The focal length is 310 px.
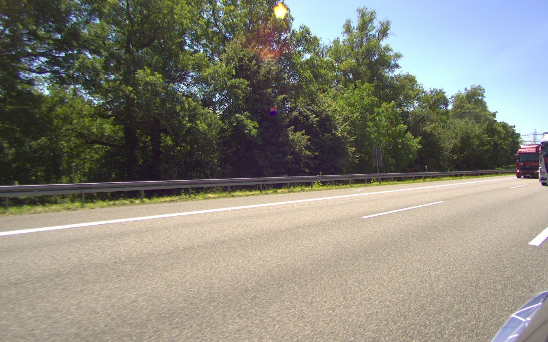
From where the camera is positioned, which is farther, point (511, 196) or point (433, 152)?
point (433, 152)

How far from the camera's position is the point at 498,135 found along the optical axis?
188ft

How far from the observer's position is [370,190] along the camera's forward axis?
1692 cm

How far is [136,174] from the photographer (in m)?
21.5

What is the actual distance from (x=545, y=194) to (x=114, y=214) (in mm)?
18848

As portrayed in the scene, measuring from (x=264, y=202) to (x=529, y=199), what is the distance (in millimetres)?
11015

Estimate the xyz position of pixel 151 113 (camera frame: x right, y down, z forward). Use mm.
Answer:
(-7527, -3382, 18798)

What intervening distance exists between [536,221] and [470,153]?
44984 millimetres

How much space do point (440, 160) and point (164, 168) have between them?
40.9 meters

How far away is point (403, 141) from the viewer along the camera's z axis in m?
35.3

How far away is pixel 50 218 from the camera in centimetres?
819

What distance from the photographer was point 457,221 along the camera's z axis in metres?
7.97

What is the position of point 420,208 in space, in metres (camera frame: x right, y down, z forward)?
(4.89, 1.20, 10.22)

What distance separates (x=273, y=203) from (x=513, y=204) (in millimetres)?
8869

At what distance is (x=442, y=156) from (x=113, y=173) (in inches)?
1821

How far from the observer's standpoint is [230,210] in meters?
9.73

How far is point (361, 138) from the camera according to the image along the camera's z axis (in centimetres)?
3254

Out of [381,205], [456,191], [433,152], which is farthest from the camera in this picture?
[433,152]

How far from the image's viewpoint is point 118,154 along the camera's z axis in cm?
2100

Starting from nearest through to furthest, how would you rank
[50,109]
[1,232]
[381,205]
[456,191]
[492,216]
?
[1,232] < [492,216] < [381,205] < [456,191] < [50,109]

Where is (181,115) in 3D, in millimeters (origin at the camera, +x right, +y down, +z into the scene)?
(-5142, -2978, 17020)

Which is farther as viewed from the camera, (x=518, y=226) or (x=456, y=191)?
(x=456, y=191)

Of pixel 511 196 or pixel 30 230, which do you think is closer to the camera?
pixel 30 230
